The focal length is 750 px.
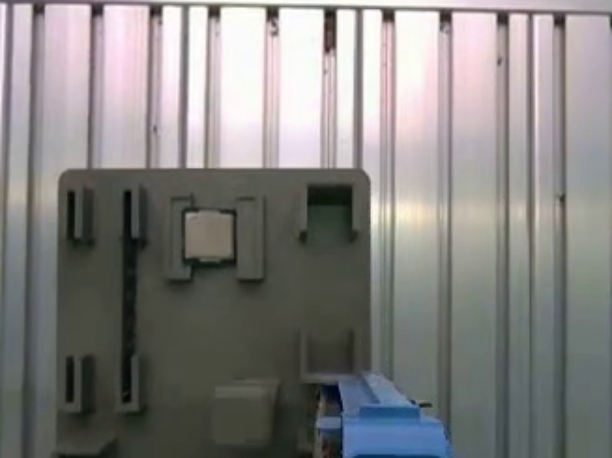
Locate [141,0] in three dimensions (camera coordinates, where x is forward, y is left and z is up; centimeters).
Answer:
(53.0, 11.3, 15.6)

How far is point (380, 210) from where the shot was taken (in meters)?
0.51

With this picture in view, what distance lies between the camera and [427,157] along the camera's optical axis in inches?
20.39

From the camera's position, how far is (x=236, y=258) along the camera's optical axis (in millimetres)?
490

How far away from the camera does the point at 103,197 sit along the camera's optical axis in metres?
0.50

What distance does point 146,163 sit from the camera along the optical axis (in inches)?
20.30

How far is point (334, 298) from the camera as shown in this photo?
496 millimetres

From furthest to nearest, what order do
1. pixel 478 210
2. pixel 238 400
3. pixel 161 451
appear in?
pixel 478 210 > pixel 161 451 > pixel 238 400

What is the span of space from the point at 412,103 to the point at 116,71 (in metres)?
0.20

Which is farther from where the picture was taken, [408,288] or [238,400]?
[408,288]

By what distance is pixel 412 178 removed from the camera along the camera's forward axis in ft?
1.69

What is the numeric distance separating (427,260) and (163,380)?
0.20 m

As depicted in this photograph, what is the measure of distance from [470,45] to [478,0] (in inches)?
1.26

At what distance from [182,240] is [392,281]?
0.14 metres

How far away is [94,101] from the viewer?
0.52 metres

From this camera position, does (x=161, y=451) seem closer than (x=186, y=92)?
Yes

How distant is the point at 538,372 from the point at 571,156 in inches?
6.02

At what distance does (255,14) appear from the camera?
53.1cm

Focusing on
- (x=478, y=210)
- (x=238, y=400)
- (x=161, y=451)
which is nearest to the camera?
(x=238, y=400)

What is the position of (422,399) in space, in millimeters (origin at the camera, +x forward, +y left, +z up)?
(495, -79, -116)

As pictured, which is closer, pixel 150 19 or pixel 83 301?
pixel 83 301

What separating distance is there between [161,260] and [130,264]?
0.81 inches

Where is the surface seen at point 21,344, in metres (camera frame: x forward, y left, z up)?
(0.500, 0.191, -0.078)
